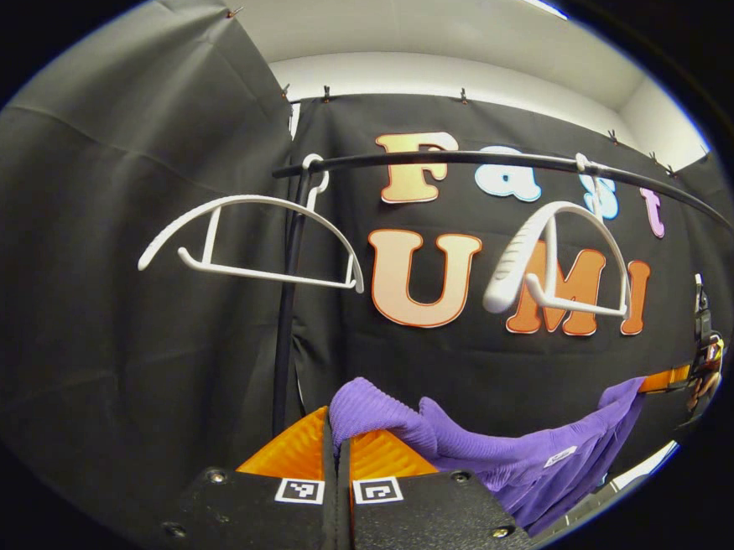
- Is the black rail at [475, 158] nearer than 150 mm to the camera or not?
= no
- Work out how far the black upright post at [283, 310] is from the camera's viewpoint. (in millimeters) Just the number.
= 323
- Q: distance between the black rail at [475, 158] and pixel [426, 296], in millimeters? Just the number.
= 576
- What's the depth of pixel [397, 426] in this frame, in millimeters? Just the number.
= 106
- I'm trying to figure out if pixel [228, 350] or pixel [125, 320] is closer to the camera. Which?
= pixel [125, 320]
